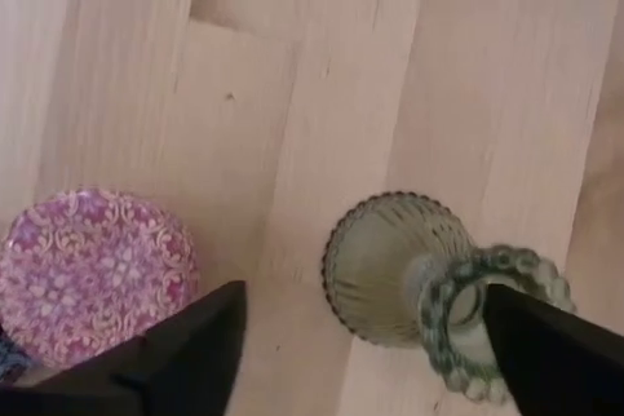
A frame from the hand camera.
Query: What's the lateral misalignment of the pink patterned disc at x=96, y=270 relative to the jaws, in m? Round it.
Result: Left: 0.08 metres
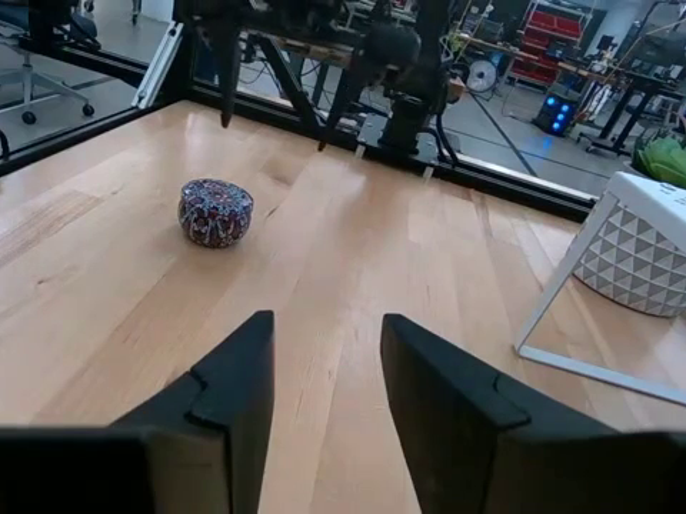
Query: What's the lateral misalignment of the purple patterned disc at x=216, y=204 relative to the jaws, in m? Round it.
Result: Left: 0.07 metres
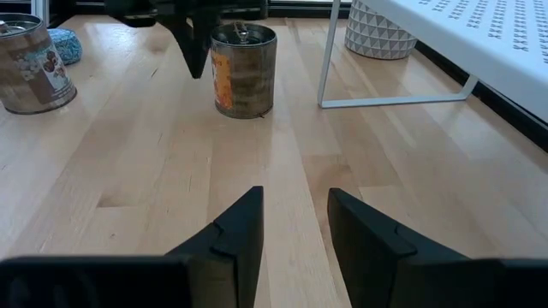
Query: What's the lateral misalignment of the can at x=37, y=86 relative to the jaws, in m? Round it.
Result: Left: 0.28 metres
